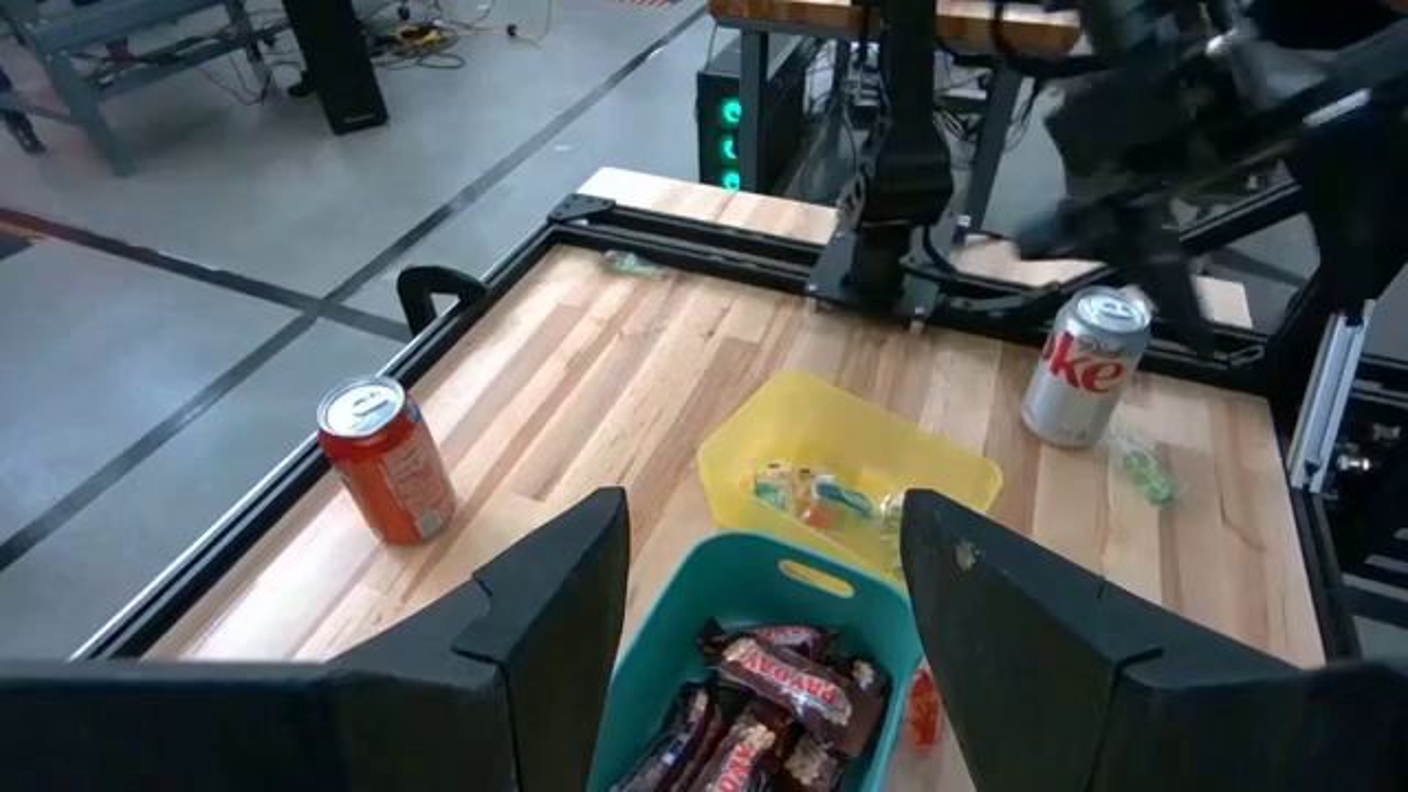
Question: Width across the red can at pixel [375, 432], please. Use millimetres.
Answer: 61 millimetres

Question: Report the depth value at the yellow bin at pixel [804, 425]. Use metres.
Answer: 0.58 metres

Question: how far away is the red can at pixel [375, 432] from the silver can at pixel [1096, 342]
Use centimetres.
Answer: 50 centimetres

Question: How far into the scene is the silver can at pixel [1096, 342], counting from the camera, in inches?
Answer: 20 inches

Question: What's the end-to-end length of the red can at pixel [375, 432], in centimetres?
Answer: 13 centimetres

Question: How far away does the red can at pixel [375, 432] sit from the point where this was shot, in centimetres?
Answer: 45 centimetres

